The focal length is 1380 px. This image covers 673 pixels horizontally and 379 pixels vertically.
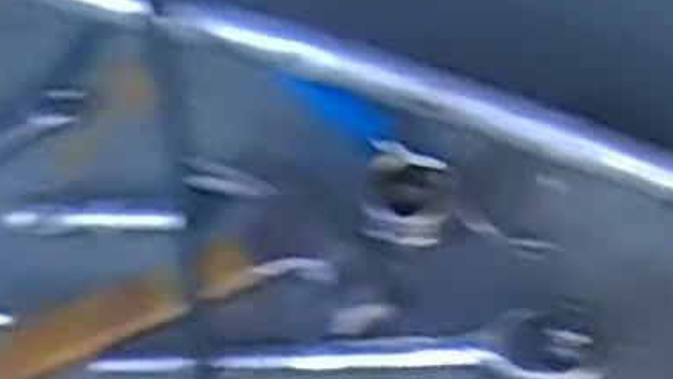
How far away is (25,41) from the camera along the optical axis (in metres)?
0.768

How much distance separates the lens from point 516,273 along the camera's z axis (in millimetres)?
704

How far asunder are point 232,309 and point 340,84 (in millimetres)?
143

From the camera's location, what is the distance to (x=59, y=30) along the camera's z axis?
765mm

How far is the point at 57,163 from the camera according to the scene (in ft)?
2.516

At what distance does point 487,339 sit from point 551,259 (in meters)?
0.068

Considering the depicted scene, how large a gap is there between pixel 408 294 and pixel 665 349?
130mm

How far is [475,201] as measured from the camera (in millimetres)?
727

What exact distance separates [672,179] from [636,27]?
5.47 inches

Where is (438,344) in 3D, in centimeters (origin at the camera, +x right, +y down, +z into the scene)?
(5.0, 7.6, 67.0)

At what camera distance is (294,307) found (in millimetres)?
679

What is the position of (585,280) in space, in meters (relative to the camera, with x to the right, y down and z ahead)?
(0.128, 0.047, 0.702)

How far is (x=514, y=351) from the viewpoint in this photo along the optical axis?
0.663 metres

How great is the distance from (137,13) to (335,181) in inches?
5.41

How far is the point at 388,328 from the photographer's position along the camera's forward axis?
0.680m

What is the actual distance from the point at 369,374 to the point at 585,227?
0.147 m

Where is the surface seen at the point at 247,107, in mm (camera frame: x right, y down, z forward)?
(-47, -44, 737)

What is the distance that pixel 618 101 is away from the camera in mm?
798
